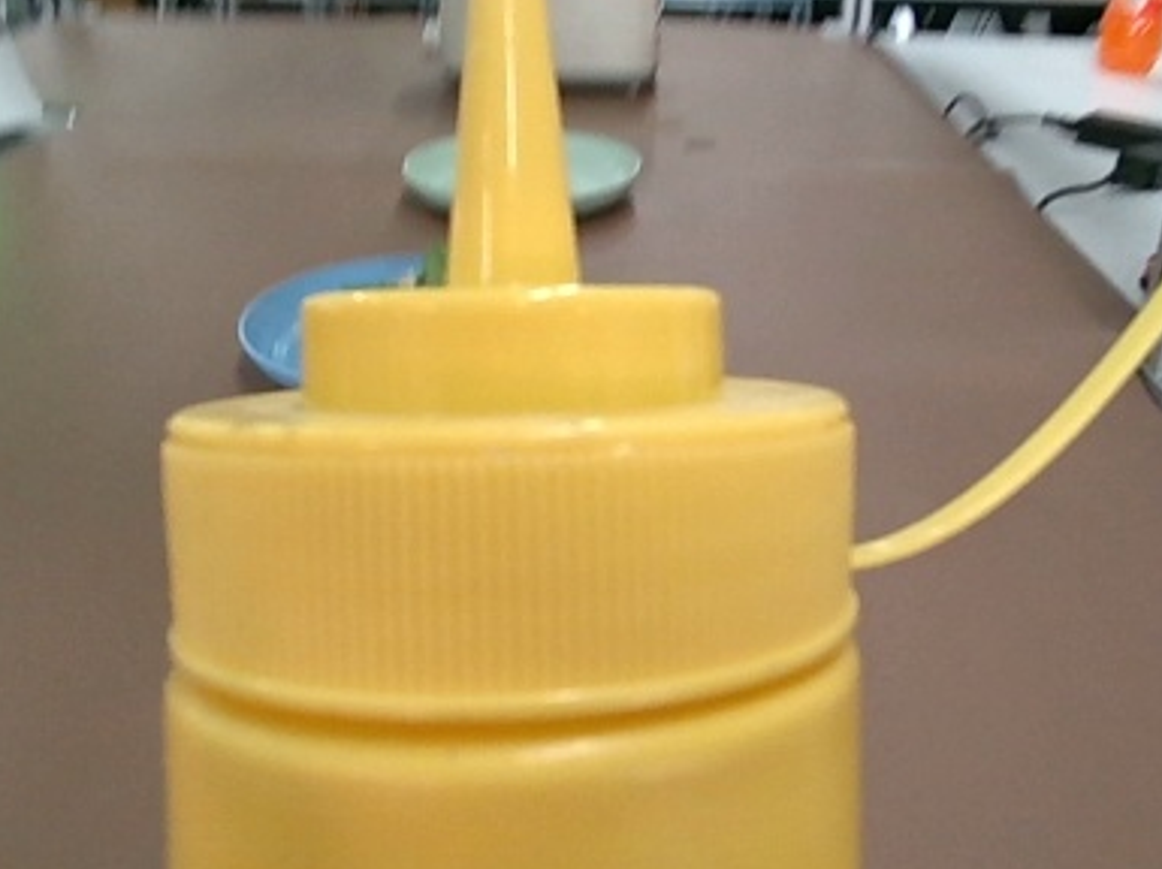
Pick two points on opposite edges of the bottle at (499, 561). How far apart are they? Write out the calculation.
True size ~ 5.4 cm
Edge pixels: (170, 566), (849, 556)
Apparent size = sqrt((849 - 170)**2 + (566 - 556)**2) = 679 px
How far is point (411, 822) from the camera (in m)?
0.077
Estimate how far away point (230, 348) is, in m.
0.709
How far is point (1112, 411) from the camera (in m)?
0.663
